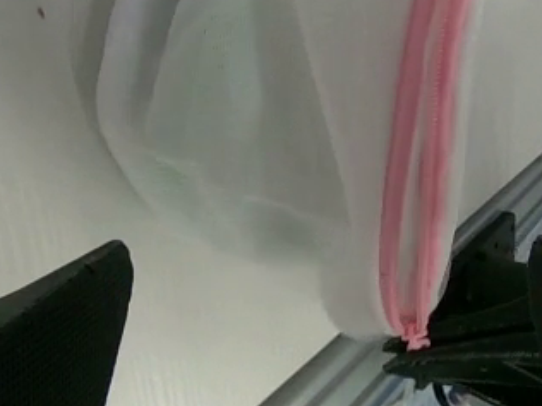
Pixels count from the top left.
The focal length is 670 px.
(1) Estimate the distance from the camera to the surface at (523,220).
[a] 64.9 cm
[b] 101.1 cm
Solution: a
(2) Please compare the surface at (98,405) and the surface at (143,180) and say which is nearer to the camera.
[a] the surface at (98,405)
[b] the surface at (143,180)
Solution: a
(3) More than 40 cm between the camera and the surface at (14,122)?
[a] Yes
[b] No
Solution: b
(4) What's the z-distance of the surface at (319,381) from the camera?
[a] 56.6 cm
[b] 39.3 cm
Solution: b
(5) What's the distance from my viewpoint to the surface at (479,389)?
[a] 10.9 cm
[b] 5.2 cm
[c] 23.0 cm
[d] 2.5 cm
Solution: c
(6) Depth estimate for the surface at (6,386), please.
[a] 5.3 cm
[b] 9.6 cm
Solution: b
